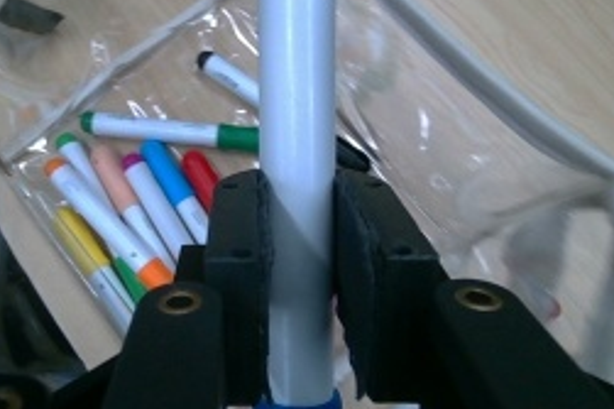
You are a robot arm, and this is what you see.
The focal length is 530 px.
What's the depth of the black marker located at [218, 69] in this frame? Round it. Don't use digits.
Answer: Thirty-five centimetres
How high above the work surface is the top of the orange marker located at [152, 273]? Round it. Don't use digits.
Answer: Four centimetres
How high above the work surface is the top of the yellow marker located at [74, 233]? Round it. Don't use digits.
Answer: Three centimetres
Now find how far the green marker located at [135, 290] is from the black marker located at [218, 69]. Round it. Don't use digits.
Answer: Fifteen centimetres
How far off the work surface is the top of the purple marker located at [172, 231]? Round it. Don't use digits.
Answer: Three centimetres
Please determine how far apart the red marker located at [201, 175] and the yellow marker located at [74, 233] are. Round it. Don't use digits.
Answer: Nine centimetres
